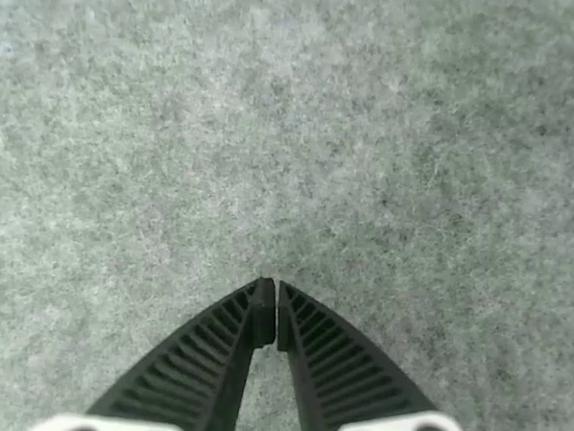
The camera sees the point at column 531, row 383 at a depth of 0.13 meters.
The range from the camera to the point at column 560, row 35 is 0.14 meters.
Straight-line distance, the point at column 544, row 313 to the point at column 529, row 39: 0.09 meters.
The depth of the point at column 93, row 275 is 0.14 meters.
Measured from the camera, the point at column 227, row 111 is 0.14 meters away.
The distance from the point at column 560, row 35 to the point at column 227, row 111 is 0.11 meters.
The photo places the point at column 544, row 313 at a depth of 0.13 meters.
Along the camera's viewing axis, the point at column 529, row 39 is 0.14 meters out.
